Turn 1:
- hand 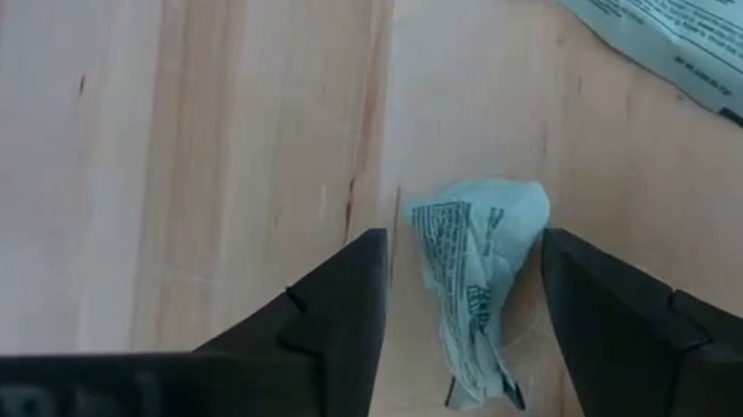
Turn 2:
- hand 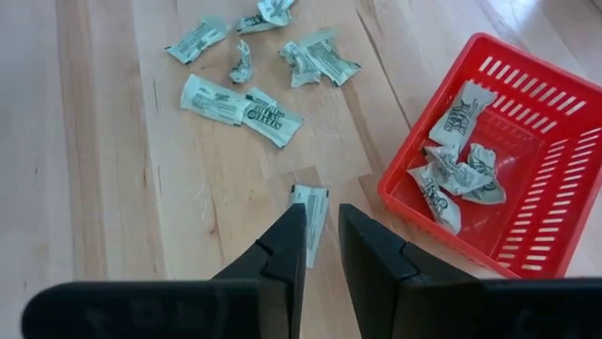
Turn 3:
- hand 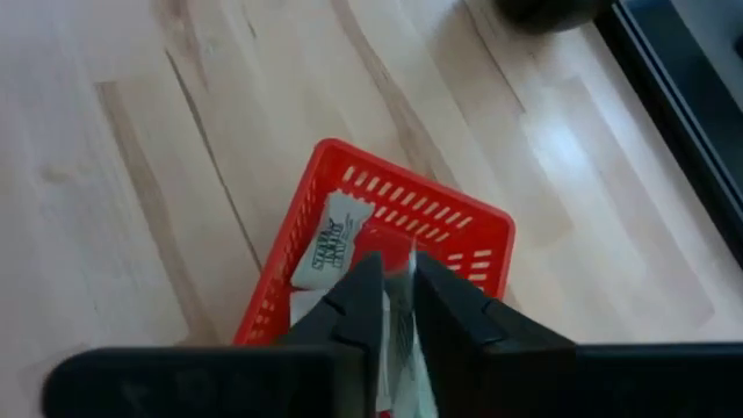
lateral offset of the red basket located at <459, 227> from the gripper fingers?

Right: 39 mm

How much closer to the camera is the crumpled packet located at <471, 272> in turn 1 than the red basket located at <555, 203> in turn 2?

99 mm

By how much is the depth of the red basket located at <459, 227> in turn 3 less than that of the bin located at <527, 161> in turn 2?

34 mm

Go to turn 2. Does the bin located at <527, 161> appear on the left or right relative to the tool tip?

Right

